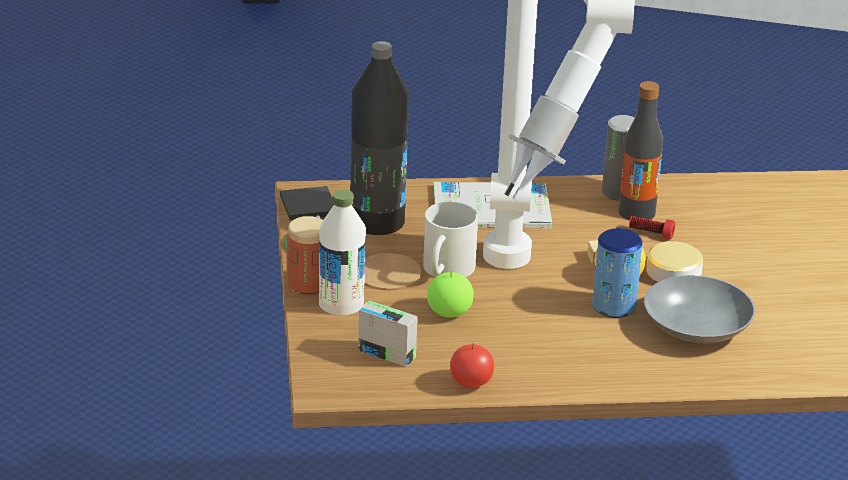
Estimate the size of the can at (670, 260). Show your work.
True size ≈ 8.7 cm
Endpoints: (647, 264), (701, 255)
Size in the image = √((701 − 647)² + (264 − 255)²) = 55 px
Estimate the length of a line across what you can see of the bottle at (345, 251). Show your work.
True size ≈ 6.6 cm
Endpoints: (319, 251), (364, 251)
Size in the image = 364 − 319 = 45 px
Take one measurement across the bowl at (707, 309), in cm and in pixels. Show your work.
True size ≈ 16.2 cm
Endpoints: (645, 305), (754, 313)
Size in the image = √((754 − 645)² + (313 − 305)²) = 109 px
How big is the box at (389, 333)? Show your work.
True size ≈ 8.6 cm
Endpoints: (359, 324), (415, 342)
Size in the image = √((415 − 359)² + (342 − 324)²) = 59 px
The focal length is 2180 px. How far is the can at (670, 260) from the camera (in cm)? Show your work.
Distance from the camera = focal length × true size ÷ size in the image = 2180 × 8.7 ÷ 55 = 344.8 cm
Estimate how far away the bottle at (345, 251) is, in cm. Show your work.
Distance from the camera = focal length × true size ÷ size in the image = 2180 × 6.6 ÷ 45 = 319.7 cm
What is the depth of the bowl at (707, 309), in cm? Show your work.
Distance from the camera = focal length × true size ÷ size in the image = 2180 × 16.2 ÷ 109 = 324.0 cm
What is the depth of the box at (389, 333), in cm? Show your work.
Distance from the camera = focal length × true size ÷ size in the image = 2180 × 8.6 ÷ 59 = 317.8 cm
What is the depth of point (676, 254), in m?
3.352
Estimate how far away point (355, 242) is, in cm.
318.3
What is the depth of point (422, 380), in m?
3.107
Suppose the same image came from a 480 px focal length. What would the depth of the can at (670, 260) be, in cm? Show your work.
Distance from the camera = focal length × true size ÷ size in the image = 480 × 8.7 ÷ 55 = 75.9 cm
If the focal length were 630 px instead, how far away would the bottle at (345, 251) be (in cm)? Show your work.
Distance from the camera = focal length × true size ÷ size in the image = 630 × 6.6 ÷ 45 = 92.4 cm
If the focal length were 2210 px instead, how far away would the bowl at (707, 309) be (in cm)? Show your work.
Distance from the camera = focal length × true size ÷ size in the image = 2210 × 16.2 ÷ 109 = 328.5 cm
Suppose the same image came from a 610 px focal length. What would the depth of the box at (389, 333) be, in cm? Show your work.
Distance from the camera = focal length × true size ÷ size in the image = 610 × 8.6 ÷ 59 = 88.9 cm
